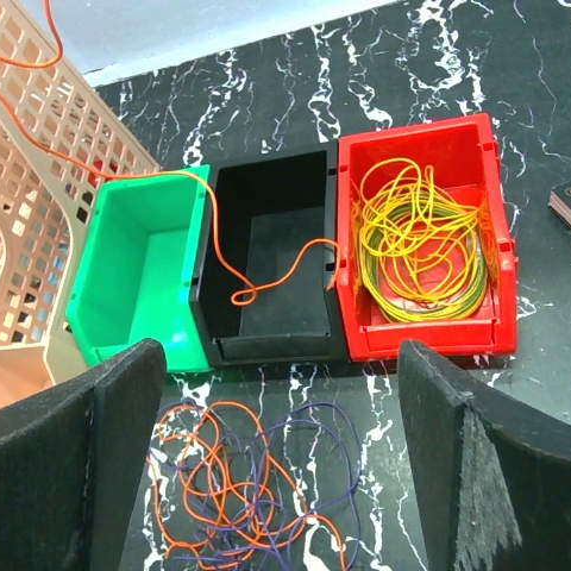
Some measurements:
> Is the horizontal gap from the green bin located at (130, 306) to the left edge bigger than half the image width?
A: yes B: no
B
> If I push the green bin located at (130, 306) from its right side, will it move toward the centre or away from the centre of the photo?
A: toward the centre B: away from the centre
B
